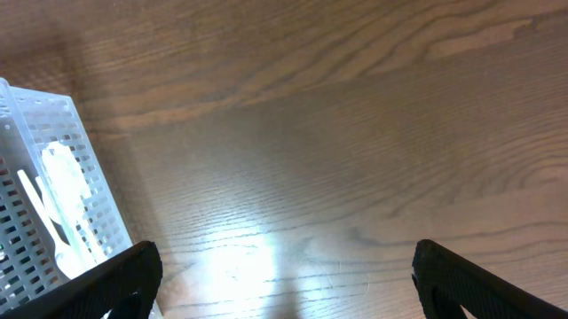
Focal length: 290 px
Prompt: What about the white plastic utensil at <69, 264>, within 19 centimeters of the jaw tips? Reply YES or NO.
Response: NO

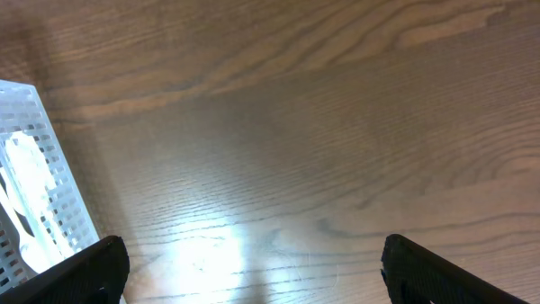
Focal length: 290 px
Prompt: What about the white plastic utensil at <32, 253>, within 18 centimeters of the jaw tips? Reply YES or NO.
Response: NO

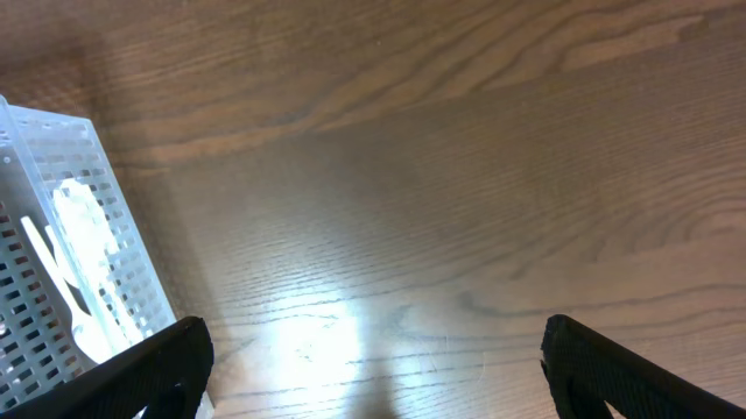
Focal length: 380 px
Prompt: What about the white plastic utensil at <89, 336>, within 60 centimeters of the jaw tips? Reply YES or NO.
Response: YES

